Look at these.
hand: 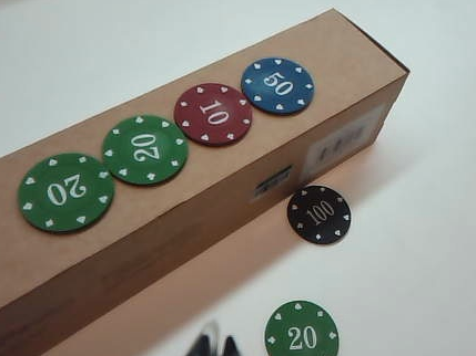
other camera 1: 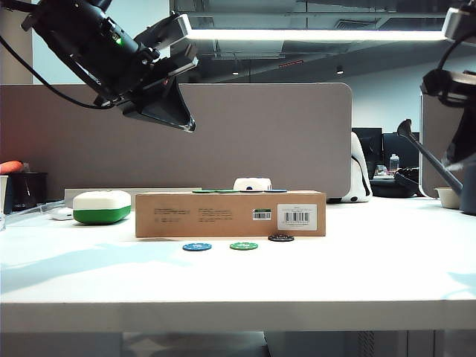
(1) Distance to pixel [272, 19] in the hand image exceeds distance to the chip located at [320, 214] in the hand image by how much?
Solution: ~3 inches
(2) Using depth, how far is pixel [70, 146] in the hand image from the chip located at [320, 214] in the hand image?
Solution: ~6 inches
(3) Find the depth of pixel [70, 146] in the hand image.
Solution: ~9 inches
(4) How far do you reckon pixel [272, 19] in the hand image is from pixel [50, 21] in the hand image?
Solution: ~6 inches
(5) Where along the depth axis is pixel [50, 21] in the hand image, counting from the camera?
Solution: ~14 inches
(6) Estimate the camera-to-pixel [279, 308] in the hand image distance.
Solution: ~11 inches
